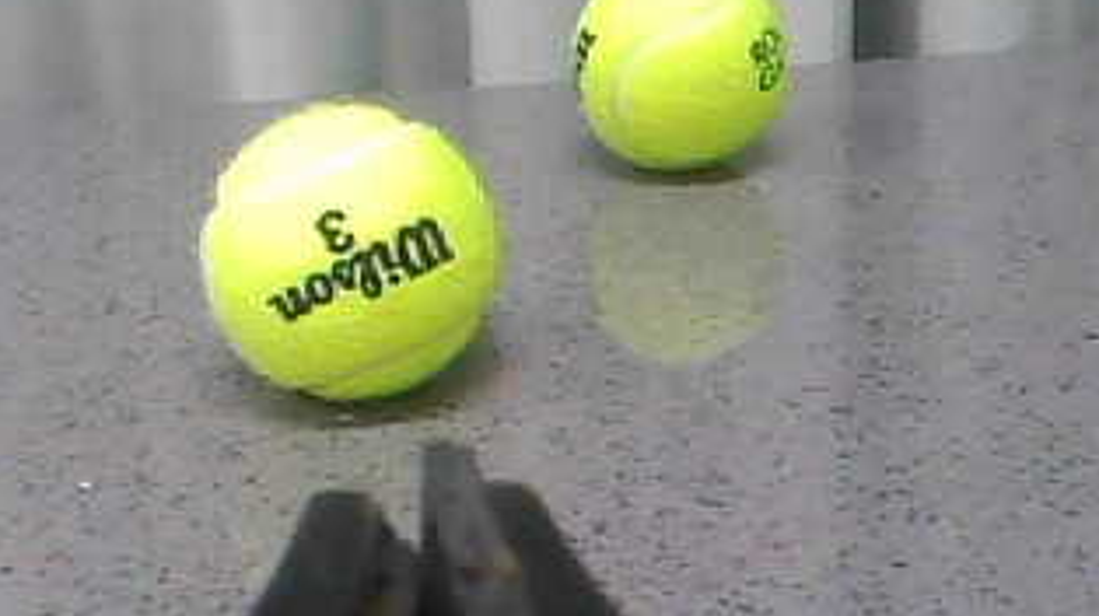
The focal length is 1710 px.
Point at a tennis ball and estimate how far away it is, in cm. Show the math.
Pixel: (351, 243)
Endpoints: (307, 389), (393, 112)
Apparent size = sqrt((393 - 307)**2 + (389 - 112)**2) = 290 px
True size ~ 6.5 cm
Depth = focal length * true size / apparent size = 1710 * 6.5 / 290 = 38.3 cm
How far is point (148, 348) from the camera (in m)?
0.43
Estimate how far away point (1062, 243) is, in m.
0.46
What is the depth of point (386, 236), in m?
0.37
